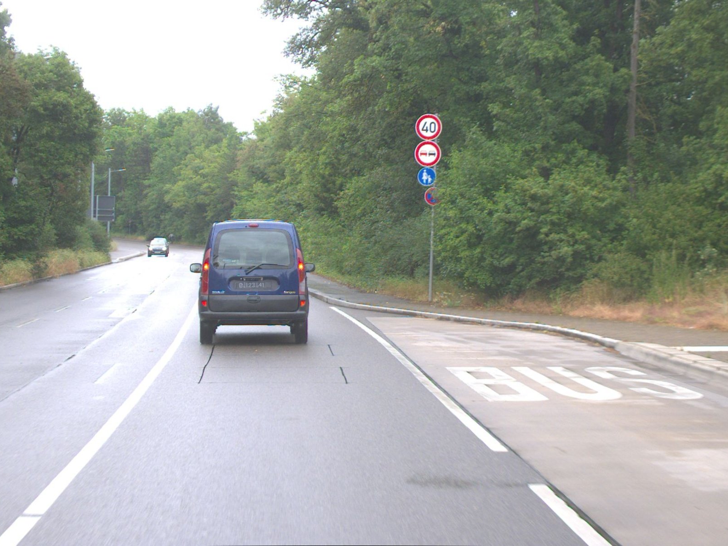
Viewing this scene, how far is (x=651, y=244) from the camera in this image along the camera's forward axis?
31062 mm

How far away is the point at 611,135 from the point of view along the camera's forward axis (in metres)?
41.2

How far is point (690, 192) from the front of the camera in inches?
1216

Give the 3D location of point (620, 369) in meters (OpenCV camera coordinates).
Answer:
(3.10, 1.16, 18.91)

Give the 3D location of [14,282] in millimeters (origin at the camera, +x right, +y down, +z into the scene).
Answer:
(-10691, 285, 47534)

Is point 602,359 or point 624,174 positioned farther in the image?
point 624,174

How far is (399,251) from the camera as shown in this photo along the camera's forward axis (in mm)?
45122

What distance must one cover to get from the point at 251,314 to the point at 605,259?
11.9 meters

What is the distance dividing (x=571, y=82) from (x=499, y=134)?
3229 mm

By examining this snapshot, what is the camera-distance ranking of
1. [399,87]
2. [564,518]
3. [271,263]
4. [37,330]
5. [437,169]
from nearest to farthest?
[564,518], [271,263], [37,330], [437,169], [399,87]

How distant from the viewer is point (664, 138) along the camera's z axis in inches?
1452

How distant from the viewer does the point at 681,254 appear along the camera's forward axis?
29.6m

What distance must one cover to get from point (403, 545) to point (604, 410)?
6635 mm

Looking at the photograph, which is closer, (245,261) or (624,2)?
(245,261)

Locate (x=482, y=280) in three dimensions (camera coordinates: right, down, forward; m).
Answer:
(2.61, 0.15, 34.31)

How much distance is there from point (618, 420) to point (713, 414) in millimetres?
1091

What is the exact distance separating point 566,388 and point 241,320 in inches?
268

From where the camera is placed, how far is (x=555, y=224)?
31963 mm

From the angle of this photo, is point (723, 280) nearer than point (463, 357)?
No

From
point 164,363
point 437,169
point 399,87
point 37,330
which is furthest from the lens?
point 399,87

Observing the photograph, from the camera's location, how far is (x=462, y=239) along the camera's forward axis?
33795 millimetres

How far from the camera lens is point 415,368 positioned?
1876cm

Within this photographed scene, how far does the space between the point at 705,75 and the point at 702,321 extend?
9.56m
